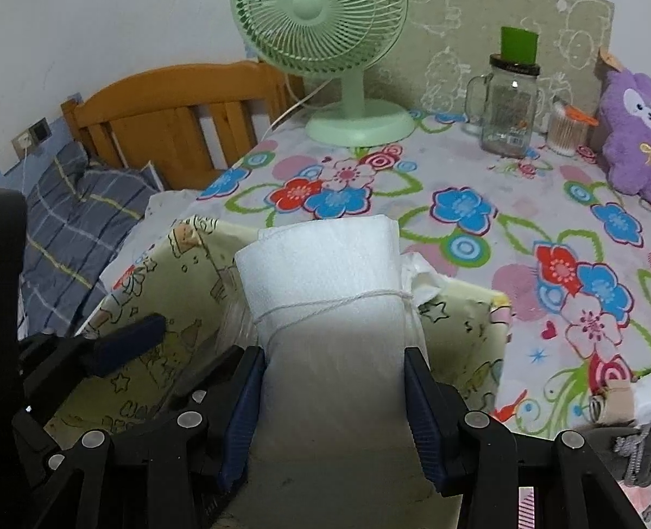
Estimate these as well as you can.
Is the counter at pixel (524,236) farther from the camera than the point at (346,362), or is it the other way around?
Farther: the counter at pixel (524,236)

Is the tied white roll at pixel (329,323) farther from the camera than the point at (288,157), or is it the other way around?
Farther: the point at (288,157)

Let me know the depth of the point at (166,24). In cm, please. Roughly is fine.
Depth: 57 cm.

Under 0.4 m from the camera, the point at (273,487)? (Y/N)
Y

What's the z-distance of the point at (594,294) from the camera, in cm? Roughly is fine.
Estimated at 24 cm.

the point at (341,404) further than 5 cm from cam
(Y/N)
Y

